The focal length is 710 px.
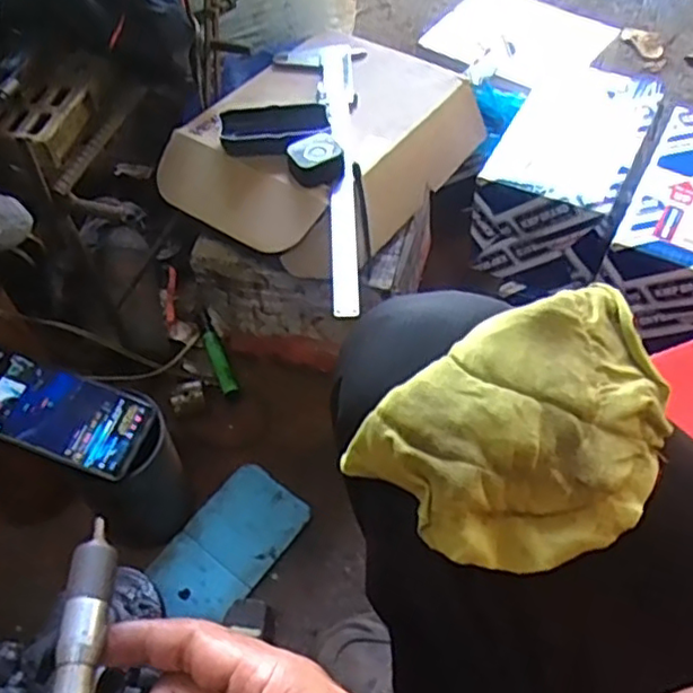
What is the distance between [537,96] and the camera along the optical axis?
3.574ft

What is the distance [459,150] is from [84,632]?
654mm

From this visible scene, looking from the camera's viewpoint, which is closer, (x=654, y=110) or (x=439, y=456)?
(x=439, y=456)

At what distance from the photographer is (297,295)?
736 mm

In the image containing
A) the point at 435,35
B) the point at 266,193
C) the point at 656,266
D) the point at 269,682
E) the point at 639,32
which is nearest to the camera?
the point at 269,682

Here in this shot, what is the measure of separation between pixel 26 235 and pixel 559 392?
74.9cm

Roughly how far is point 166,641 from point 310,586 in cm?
44.8

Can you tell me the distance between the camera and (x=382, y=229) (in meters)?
0.710

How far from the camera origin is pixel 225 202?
693 mm

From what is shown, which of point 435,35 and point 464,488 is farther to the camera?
point 435,35

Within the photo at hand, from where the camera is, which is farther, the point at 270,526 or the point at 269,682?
the point at 270,526

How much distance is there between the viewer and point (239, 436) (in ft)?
2.616

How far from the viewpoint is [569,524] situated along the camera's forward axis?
11.51 inches

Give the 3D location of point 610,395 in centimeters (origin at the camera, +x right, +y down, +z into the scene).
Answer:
(11.6, 2.2, 31.0)

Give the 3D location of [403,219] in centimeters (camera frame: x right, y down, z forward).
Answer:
(5.9, -13.3, 73.7)

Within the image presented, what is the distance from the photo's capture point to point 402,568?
1.130 ft

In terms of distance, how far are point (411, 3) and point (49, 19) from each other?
2.902ft

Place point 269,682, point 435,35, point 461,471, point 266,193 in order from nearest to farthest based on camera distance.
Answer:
point 269,682
point 461,471
point 266,193
point 435,35

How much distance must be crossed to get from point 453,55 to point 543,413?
2.872 feet

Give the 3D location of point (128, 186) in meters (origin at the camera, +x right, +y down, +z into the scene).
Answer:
(-0.322, -0.235, 1.040)

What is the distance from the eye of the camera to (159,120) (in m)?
1.207

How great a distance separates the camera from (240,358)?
2.765ft
